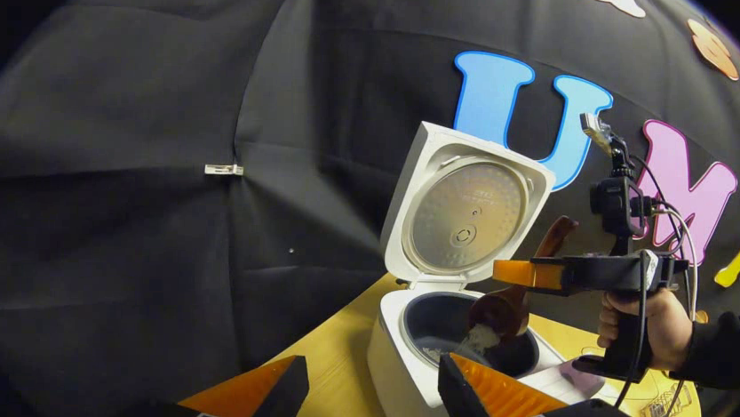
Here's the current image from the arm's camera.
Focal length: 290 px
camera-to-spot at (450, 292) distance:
409 millimetres
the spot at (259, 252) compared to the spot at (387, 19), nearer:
The spot at (387, 19)
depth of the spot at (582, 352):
488 millimetres
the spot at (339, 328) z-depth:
462 millimetres
